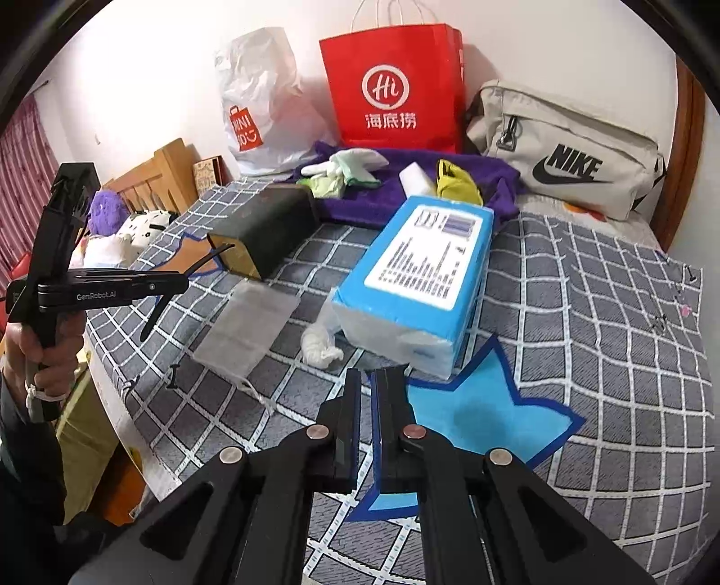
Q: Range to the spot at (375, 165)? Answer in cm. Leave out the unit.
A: 41.4
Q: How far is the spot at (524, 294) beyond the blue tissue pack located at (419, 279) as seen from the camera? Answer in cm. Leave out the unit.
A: 4.6
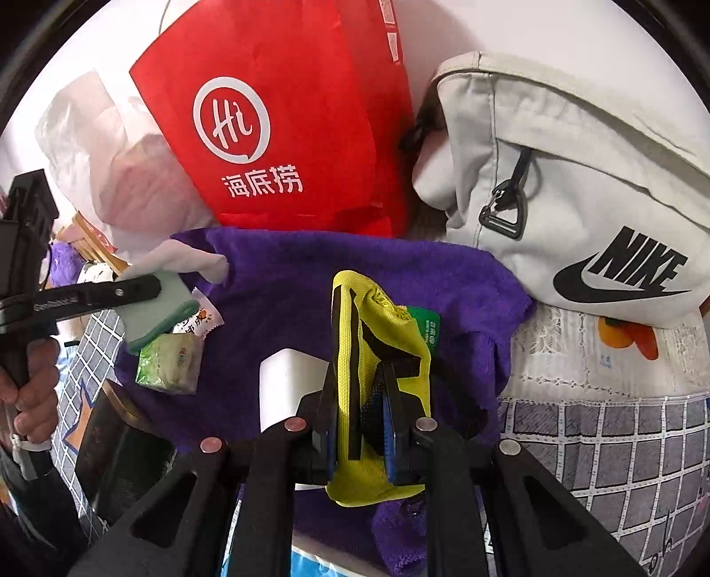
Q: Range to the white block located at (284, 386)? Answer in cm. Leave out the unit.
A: 13.8
